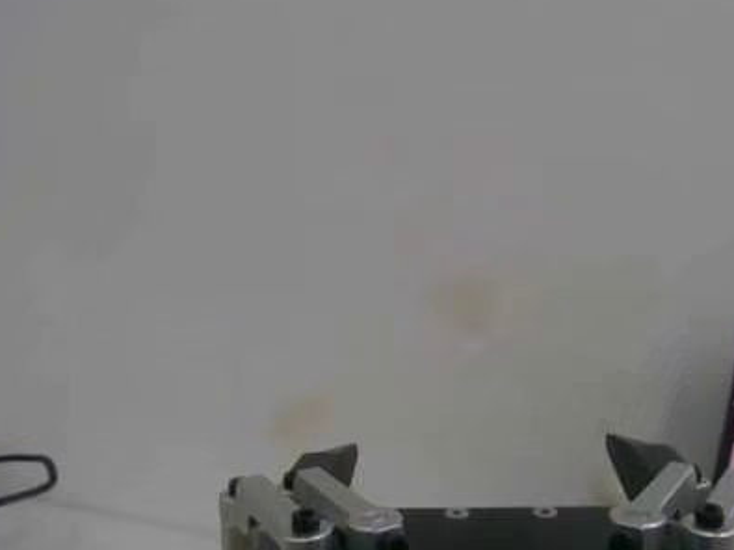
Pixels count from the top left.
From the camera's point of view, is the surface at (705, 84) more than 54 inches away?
no
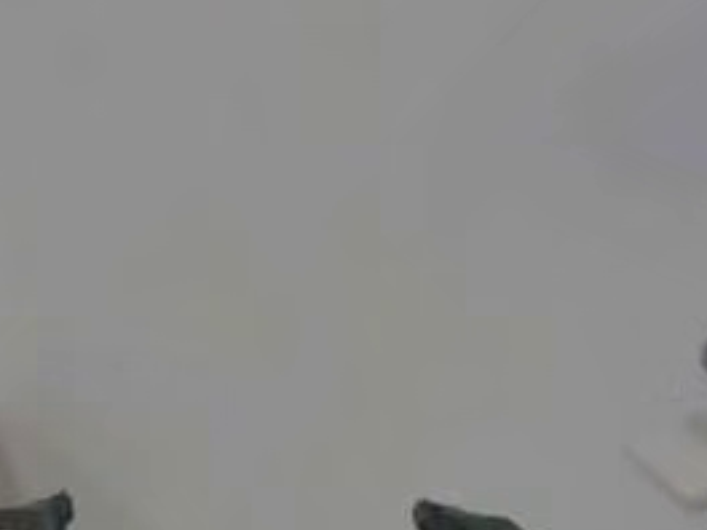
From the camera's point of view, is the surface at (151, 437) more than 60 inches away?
no
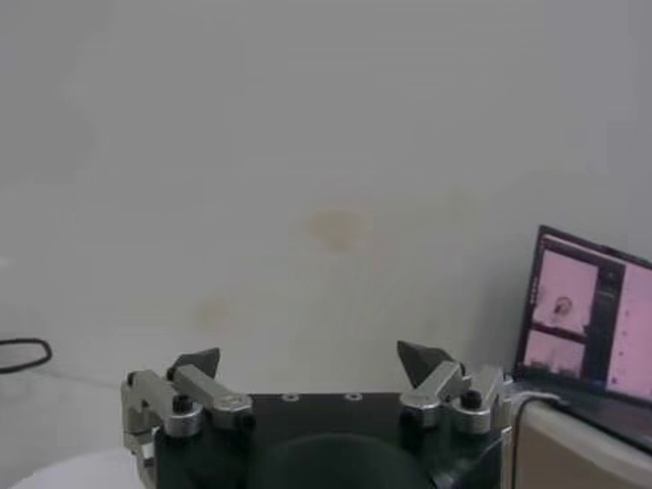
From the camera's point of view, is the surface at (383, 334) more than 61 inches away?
no
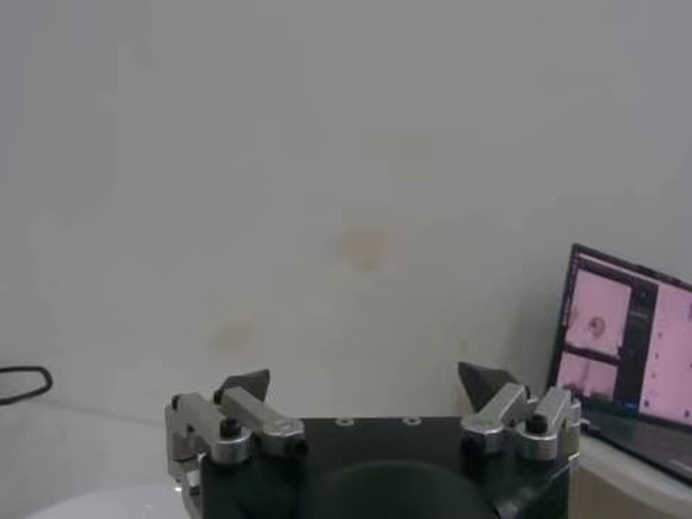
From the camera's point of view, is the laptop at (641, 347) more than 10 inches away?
yes
